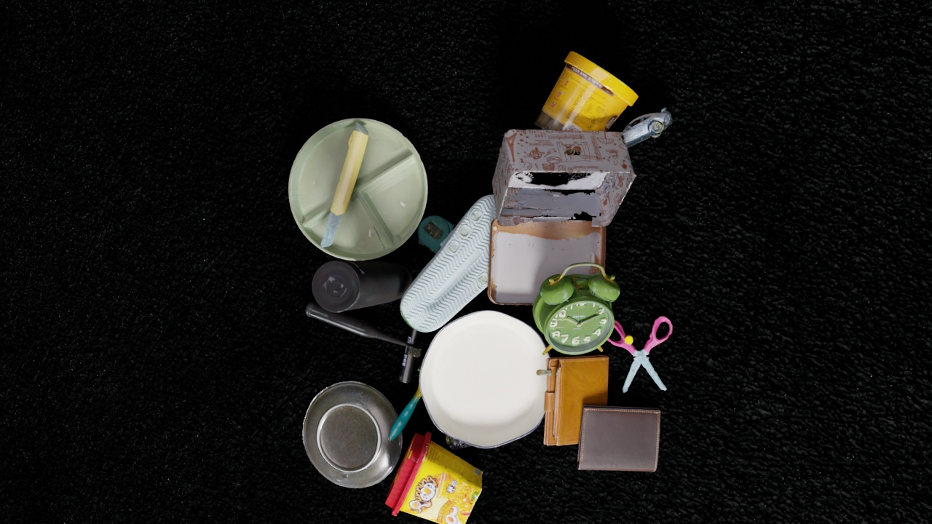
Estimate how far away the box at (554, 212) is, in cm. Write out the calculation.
Opposite edges: (528, 129), (528, 305)
Physical size across the view ≈ 25.6 cm
Size in pixels = 305 - 129 = 176 px
Focal length ≈ 670 px
Distance from the camera = focal length * physical size / size in pixels = 670 * 25.6 / 176 = 97.5 cm
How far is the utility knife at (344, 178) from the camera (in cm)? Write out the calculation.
Opposite edges: (362, 123), (328, 247)
Physical size across the view ≈ 20.4 cm
Size in pixels = sqrt((362 - 328)^2 + (247 - 123)^2) = 129 px
Distance from the camera = focal length * physical size / size in pixels = 670 * 20.4 / 129 = 106.0 cm
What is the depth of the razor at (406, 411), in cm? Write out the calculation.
Opposite edges: (420, 390), (389, 440)
Physical size across the view ≈ 9.6 cm
Size in pixels = sqrt((420 - 389)^2 + (440 - 390)^2) = 59 px
Distance from the camera = focal length * physical size / size in pixels = 670 * 9.6 / 59 = 109.0 cm
